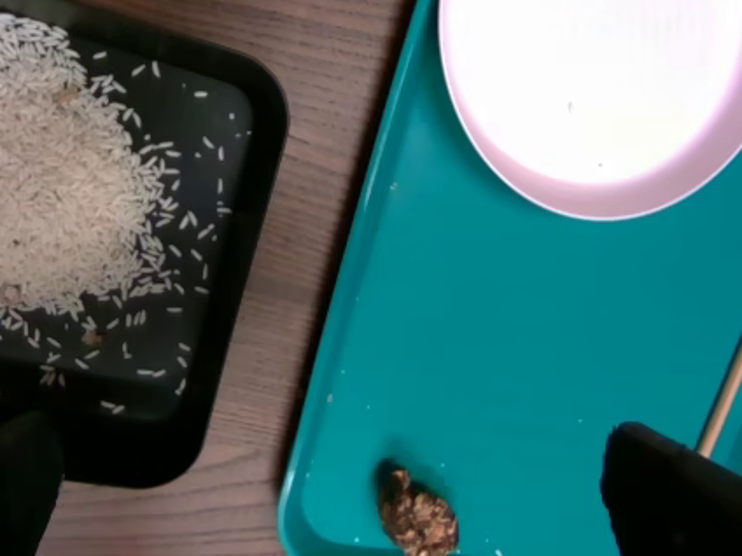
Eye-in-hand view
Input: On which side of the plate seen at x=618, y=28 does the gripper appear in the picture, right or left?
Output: Left.
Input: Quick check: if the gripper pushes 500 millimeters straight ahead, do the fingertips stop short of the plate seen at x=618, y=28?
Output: No.
